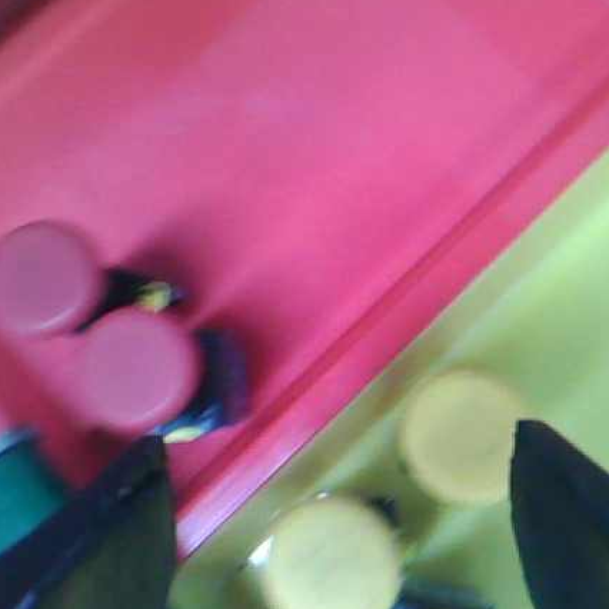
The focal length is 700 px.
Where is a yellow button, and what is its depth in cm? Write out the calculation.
Position in the image: (456, 442)
Endpoints: (443, 501), (477, 370)
Size in pixels = √((477 - 443)² + (501 - 370)²) = 135 px
True size ≈ 3.8 cm
Distance from the camera = focal length × true size / size in pixels = 700 × 3.8 / 135 = 19.7 cm
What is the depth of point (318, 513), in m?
0.198
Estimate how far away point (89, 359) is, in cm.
21.1
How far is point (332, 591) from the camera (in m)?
0.193
